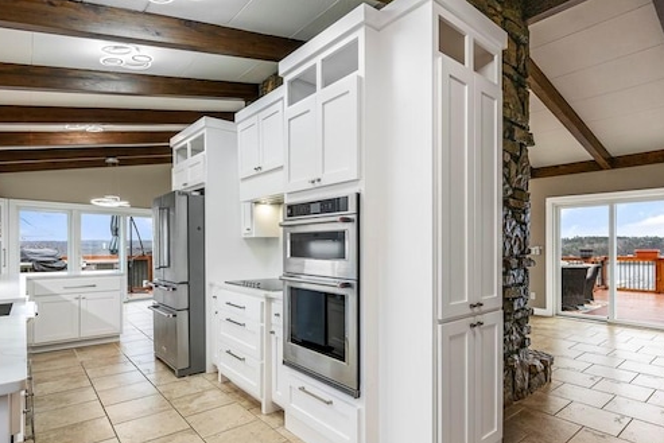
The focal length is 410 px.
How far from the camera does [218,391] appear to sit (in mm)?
3589

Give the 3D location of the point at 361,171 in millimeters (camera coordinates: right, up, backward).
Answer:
(166, 264, -2220)

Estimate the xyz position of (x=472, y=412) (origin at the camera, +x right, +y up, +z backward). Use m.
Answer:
(0.74, -1.01, -2.06)

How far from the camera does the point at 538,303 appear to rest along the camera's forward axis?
268 inches

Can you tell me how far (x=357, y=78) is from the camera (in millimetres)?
2242

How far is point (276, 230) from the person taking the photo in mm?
4162

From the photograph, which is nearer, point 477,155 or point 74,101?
point 477,155

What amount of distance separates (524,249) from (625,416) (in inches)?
55.7

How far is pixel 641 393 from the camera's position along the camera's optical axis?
3.18 meters

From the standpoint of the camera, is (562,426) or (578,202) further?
(578,202)

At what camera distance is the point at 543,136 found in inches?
238

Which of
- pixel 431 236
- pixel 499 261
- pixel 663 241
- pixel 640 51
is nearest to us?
pixel 431 236

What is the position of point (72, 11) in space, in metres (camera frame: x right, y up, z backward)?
(-1.55, 1.26, -2.71)

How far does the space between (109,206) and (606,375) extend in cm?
866

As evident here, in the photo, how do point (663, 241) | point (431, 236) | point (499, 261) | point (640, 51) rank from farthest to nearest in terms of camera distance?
1. point (663, 241)
2. point (640, 51)
3. point (499, 261)
4. point (431, 236)

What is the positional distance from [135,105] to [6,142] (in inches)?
77.0

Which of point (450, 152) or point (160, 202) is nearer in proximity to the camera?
point (450, 152)

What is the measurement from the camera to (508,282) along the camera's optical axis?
2923 mm

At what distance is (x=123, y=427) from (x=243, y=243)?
1.93 metres

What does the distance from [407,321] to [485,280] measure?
1.72 ft

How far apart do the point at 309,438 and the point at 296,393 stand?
28 centimetres

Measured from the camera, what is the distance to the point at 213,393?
353 centimetres

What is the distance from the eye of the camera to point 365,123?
7.34 ft
